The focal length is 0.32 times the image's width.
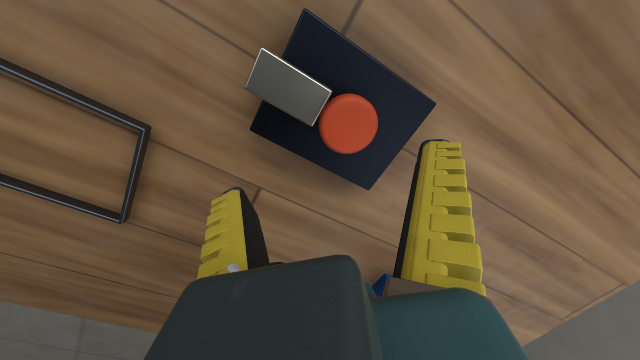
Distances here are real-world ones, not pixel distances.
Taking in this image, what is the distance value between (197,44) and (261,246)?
18.3cm

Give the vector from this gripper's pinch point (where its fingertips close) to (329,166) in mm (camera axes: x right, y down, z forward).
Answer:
(3, -15, 73)

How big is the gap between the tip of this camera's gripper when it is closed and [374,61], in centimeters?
10.6

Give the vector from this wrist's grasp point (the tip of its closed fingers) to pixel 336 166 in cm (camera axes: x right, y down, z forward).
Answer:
(0.9, -1.6, 7.3)

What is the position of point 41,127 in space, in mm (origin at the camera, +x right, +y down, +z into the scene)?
(-266, -50, 216)

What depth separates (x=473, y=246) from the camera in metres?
0.06

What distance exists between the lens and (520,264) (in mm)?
356

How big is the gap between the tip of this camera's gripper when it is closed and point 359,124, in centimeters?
5.4

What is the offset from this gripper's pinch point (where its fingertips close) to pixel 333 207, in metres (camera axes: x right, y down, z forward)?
(0.010, 0.032, 0.139)

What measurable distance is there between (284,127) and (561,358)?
2.28m

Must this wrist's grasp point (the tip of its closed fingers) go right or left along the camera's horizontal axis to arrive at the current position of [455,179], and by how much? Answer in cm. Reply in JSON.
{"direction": "right", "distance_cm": 4.7}

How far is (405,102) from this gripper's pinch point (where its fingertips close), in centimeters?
10.6

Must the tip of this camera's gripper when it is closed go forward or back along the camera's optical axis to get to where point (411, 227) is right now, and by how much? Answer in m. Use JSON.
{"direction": "back", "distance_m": 0.064}

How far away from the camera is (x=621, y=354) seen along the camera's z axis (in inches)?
48.56

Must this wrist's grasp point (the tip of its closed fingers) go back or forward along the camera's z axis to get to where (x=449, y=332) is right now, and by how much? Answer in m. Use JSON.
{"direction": "back", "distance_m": 0.102}

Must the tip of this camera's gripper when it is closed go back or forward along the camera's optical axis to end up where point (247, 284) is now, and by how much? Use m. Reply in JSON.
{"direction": "back", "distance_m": 0.107}

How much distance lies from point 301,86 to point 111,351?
8.479 feet

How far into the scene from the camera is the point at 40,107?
0.21 metres

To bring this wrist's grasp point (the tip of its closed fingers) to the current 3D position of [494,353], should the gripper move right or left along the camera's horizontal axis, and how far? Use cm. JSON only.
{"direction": "right", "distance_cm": 2.2}

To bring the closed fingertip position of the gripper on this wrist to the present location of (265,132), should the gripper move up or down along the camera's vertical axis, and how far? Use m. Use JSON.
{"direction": "up", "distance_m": 0.044}
